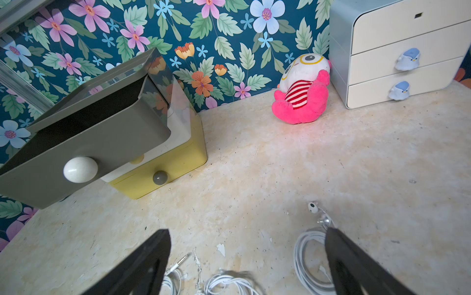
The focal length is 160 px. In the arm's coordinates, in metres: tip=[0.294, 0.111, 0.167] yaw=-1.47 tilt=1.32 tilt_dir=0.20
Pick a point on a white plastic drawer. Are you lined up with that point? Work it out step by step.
White plastic drawer: pixel (429, 78)
Going straight down, the gripper lands at: (291, 290)
Gap right in the image ≈ 0.307 m
Gap up in the image ≈ 0.261 m
Image right, in the arm's axes = (cos(yaw), sin(yaw)) = (cos(-1.47), sin(-1.47)) = (0.101, -0.995)
Image up, in the arm's axes = (-sin(yaw), cos(yaw)) = (0.995, 0.101)
Move = gap right * image right + gap up * image up = 0.307 * (0.101, -0.995) + 0.261 * (0.995, 0.101) = (0.291, -0.279) m
New position = tip + move = (0.294, 0.111) + (0.291, -0.279) = (0.585, -0.168) m
Length of the move = sqrt(0.291^2 + (-0.279)^2) = 0.403 m
Lined up (within 0.02 m)? 0.403 >= 0.02, so no
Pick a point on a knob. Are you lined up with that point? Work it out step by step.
Knob: pixel (81, 168)
Going straight down, the gripper lands at: (291, 290)
Gap right in the image ≈ -0.192 m
Gap up in the image ≈ 0.084 m
Image right, in the arm's axes = (cos(yaw), sin(yaw)) = (cos(-1.47), sin(-1.47)) = (0.101, -0.995)
Image up, in the arm's axes = (-sin(yaw), cos(yaw)) = (0.995, 0.101)
Move = gap right * image right + gap up * image up = -0.192 * (0.101, -0.995) + 0.084 * (0.995, 0.101) = (0.064, 0.200) m
New position = tip + move = (0.294, 0.111) + (0.064, 0.200) = (0.358, 0.311) m
Length of the move = sqrt(0.064^2 + 0.200^2) = 0.210 m
Lined up (within 0.02 m)? 0.210 >= 0.02, so no
